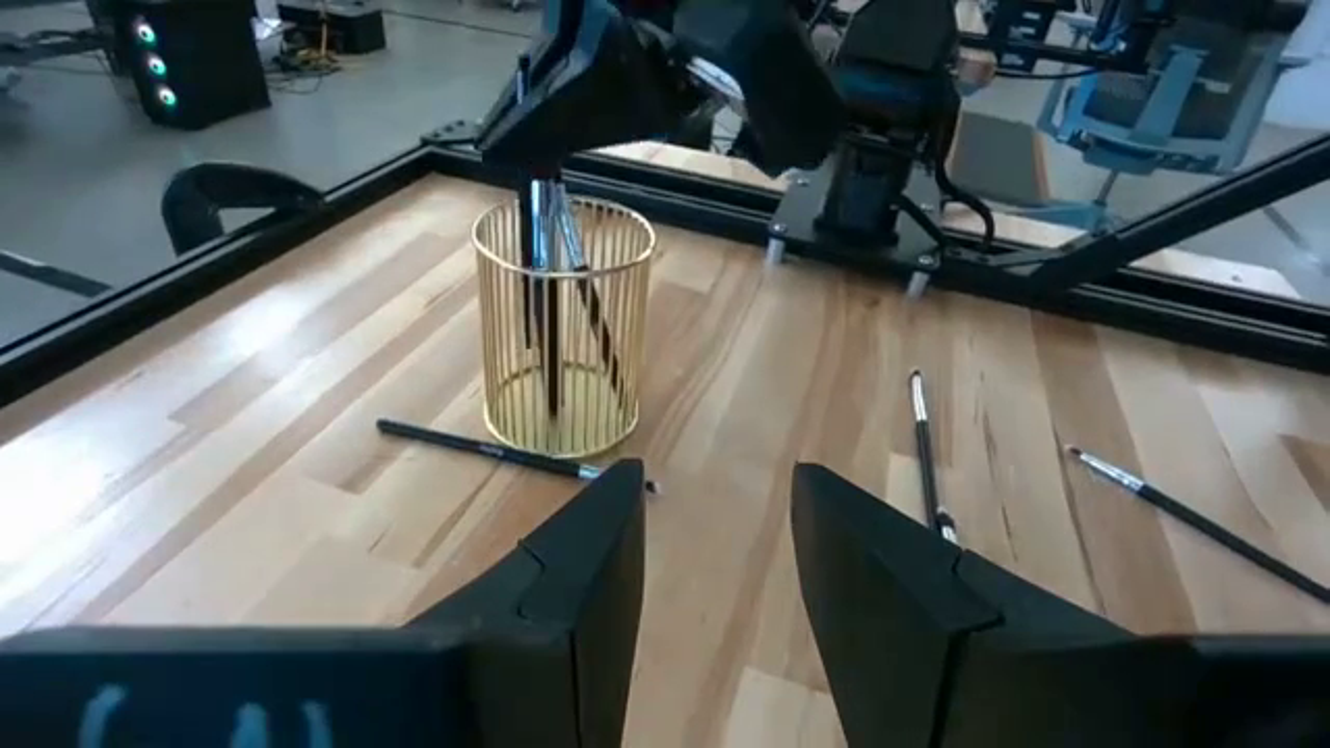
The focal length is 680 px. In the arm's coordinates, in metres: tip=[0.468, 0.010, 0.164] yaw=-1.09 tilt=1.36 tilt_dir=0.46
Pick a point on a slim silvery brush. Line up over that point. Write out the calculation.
Slim silvery brush: at (545, 229)
Spot straight below the gripper: below the image
Offset right in the image ≈ -0.062 m
Offset up in the image ≈ 0.196 m
Image right, in the arm's axes = (cos(yaw), sin(yaw)) = (cos(-1.09), sin(-1.09)) = (0.462, -0.887)
Image up, in the arm's axes = (-sin(yaw), cos(yaw)) = (0.887, 0.462)
Move = offset right × image right + offset up × image up = -0.062 × (0.462, -0.887) + 0.196 × (0.887, 0.462) = (0.145, 0.146) m
New position = tip + move = (0.468, 0.010) + (0.145, 0.146) = (0.613, 0.156) m
Distance to move = √(0.145² + 0.146²) = 0.206 m
Lined up already (within 0.02 m)? 0.206 ≥ 0.02, so no
